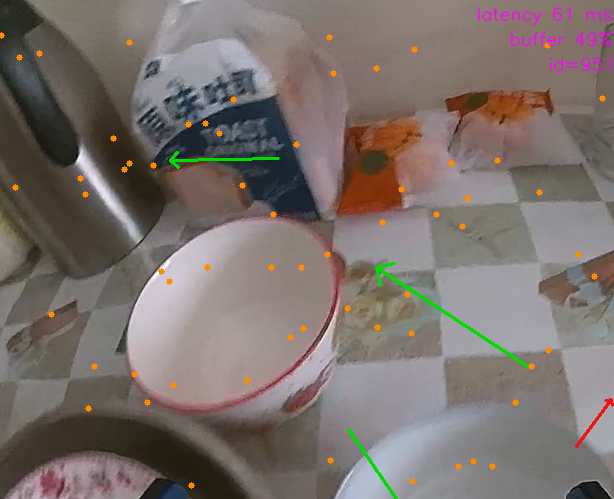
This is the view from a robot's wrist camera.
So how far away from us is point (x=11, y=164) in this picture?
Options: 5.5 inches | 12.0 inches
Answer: 12.0 inches
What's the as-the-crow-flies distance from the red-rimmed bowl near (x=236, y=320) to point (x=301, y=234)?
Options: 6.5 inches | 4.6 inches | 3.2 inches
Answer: 3.2 inches
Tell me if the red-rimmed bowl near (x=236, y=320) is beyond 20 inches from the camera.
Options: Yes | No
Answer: No
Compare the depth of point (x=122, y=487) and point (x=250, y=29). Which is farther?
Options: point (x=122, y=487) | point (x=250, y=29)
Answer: point (x=250, y=29)
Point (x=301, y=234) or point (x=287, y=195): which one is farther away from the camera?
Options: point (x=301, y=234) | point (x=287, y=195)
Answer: point (x=287, y=195)
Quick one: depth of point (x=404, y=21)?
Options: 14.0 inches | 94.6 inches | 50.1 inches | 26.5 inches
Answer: 14.0 inches
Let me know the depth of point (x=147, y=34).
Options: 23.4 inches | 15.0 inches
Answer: 15.0 inches
